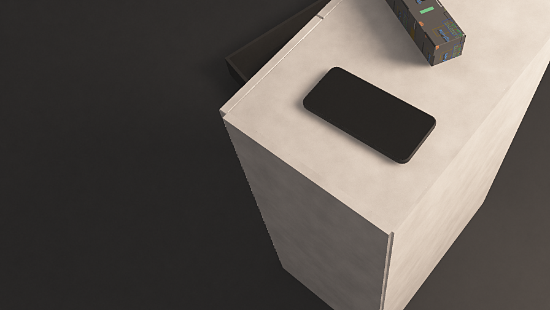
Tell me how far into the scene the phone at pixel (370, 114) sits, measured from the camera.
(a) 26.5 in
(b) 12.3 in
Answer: a
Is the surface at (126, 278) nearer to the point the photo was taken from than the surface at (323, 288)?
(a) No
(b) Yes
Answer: a
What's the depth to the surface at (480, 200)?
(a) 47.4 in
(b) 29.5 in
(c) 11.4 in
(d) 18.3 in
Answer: a
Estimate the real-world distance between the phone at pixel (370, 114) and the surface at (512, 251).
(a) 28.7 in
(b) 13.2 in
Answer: a
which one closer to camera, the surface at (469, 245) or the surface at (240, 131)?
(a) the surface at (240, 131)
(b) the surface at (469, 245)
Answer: a
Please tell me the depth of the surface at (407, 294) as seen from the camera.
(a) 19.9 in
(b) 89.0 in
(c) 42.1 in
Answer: c
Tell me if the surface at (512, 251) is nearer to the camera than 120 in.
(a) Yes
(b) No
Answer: a
